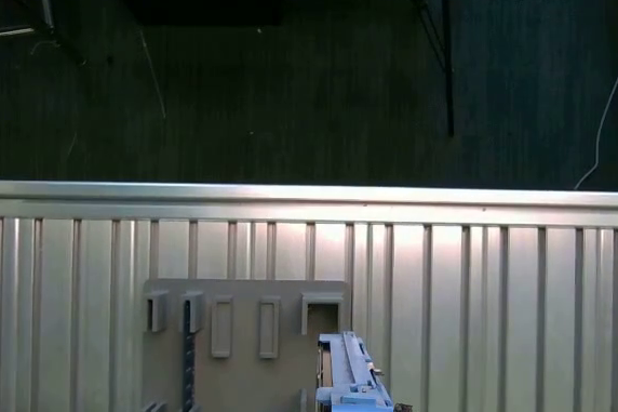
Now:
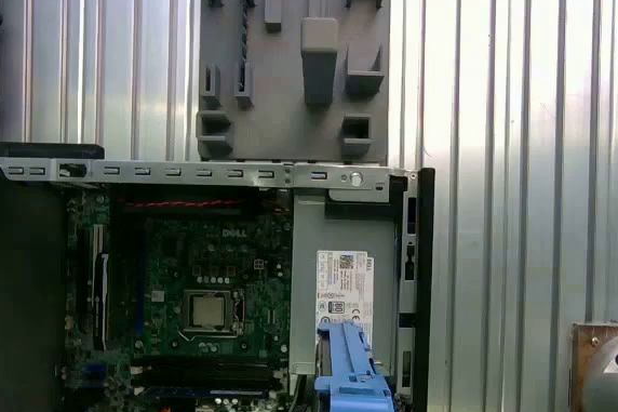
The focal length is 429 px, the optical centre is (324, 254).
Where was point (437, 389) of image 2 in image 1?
[448, 411]
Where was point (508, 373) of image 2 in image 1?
[527, 393]
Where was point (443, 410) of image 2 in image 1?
out of view
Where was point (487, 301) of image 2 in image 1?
[504, 313]
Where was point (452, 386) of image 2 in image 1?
[465, 407]
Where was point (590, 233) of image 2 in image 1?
[616, 238]
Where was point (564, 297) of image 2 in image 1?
[588, 309]
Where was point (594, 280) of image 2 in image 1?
out of view
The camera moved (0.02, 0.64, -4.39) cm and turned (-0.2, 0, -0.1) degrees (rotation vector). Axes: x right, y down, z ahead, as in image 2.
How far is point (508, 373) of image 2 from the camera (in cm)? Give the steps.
In image 1: (527, 393)
Lens distortion: small
With the camera's turn undone = (527, 393) rotated by (0.2, 0, 0.1) degrees = (527, 392)
Parallax in x = 527 − 508 = 19 px
Pixels from centre = 527 − 324 = 203 px
Depth = (focal length × move right − pixels from centre × move ahead) ÷ parallax = (429 × 0.02 − 203 × (-4.39)) ÷ 19 = (8.58 − (-891.17)) ÷ 19 = 899.75 ÷ 19 = 47.4 cm
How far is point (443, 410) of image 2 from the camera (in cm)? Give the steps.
In image 1: out of view, so can't triangulate
Estimated depth ≈ 47.7 cm
